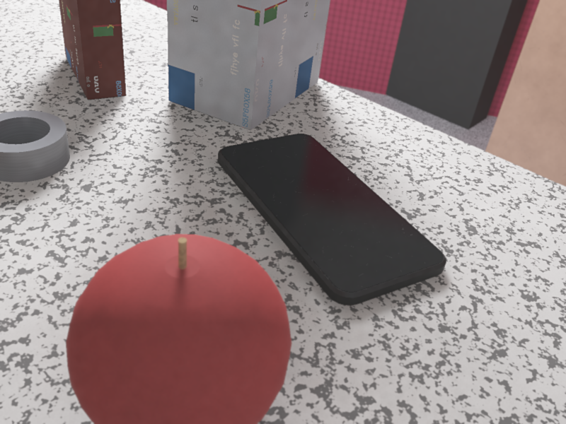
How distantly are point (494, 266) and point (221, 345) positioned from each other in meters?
0.19

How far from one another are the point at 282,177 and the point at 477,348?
5.59 inches

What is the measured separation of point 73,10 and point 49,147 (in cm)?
11.7

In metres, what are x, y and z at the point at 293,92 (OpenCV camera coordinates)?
(0.008, -0.090, 0.428)

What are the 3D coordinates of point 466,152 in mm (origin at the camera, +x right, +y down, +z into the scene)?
(128, -41, 393)

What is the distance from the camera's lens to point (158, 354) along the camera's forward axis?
15.5 cm

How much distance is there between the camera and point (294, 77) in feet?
1.37

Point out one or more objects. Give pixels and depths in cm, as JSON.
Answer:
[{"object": "phone", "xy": [330, 218], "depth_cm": 29.9}]

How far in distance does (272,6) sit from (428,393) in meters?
0.24

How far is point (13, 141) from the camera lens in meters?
0.34

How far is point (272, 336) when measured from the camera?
17.2 cm

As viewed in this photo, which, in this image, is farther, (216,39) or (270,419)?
(216,39)

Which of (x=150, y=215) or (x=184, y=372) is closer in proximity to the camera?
(x=184, y=372)

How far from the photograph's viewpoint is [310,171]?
33.6 cm

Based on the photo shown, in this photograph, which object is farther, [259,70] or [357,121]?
[357,121]

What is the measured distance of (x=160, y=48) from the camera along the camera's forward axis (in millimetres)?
489

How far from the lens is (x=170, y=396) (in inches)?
6.09

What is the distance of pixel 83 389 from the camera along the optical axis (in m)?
0.16
